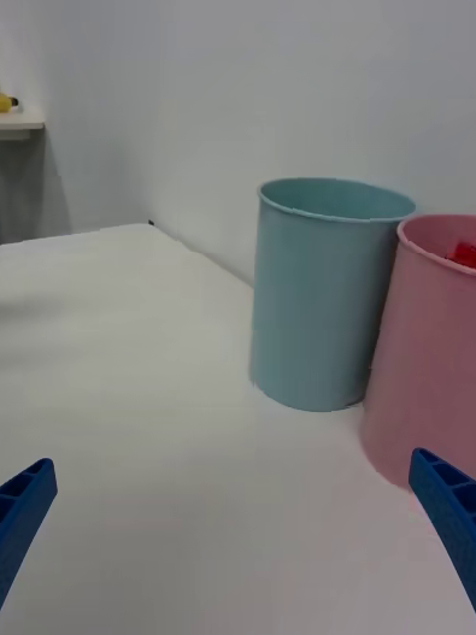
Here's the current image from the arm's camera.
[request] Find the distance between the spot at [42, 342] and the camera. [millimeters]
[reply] 614 mm.
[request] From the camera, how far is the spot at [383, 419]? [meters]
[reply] 0.438 m.
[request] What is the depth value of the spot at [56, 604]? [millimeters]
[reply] 322 mm.
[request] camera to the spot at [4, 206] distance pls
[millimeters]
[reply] 2400 mm.
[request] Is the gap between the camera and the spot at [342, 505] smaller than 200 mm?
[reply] No.
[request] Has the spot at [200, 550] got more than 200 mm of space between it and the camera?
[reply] Yes.
